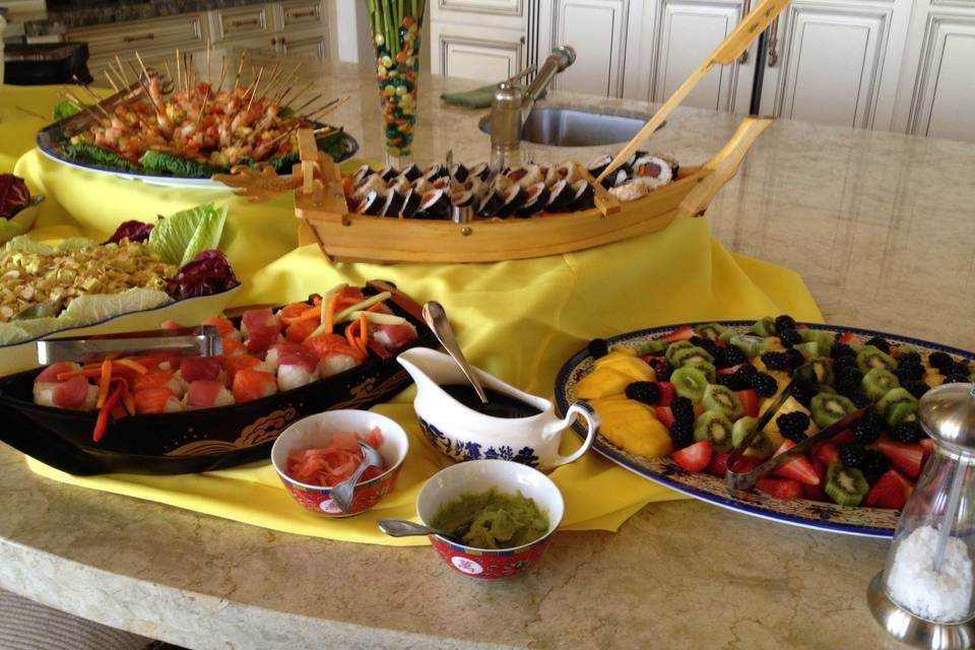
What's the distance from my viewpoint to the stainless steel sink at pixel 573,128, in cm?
254.2 cm
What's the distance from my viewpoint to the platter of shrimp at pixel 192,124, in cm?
182.1 cm
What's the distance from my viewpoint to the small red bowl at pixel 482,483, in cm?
119.6 cm
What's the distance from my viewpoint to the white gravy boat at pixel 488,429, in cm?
122.9 cm
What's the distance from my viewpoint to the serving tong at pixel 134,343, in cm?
126.0 cm
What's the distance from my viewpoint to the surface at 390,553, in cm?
119.0 cm
